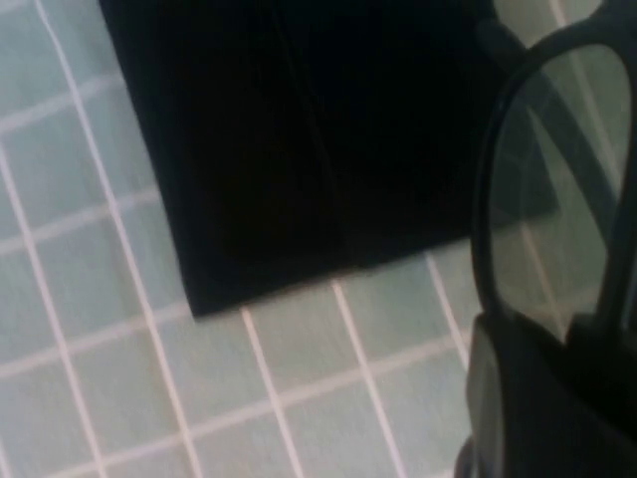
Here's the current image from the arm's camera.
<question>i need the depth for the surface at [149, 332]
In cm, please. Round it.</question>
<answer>26 cm</answer>
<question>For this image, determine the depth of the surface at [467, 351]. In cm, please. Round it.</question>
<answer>26 cm</answer>
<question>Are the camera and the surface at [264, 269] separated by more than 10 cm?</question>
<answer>yes</answer>
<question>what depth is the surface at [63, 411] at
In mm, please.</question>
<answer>264 mm</answer>
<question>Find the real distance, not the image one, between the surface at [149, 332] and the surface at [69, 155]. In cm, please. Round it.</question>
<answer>9 cm</answer>
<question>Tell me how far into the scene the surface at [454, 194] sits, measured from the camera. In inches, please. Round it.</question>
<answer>9 in</answer>
